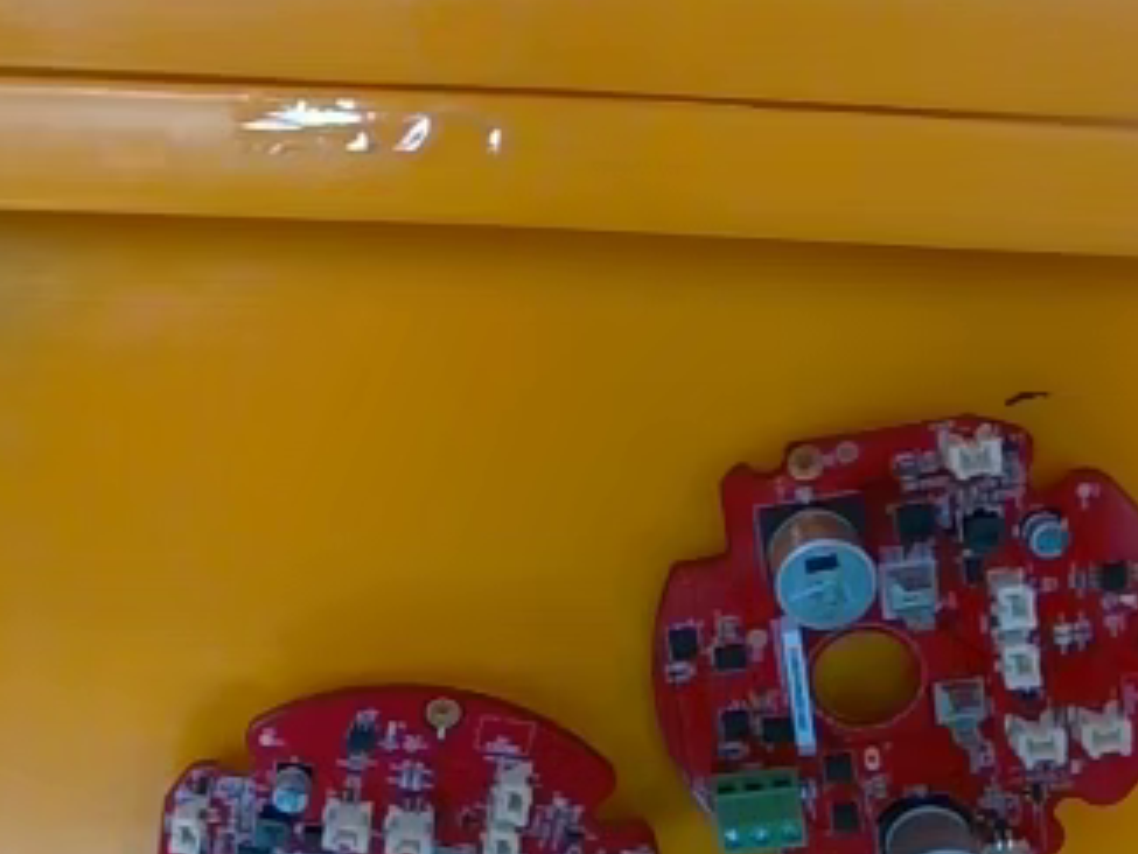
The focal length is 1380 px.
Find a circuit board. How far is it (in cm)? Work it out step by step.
Location: (1024, 652)
Edge pixels: (721, 557), (1137, 781)
Size in pixels = sqrt((1137 - 721)**2 + (781 - 557)**2) = 472 px
Real size ~ 8.5 cm
Distance = focal length * real size / size in pixels = 1380 * 8.5 / 472 = 24.9 cm
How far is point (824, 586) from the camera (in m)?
0.223
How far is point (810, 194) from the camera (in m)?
0.161
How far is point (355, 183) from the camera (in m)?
0.160
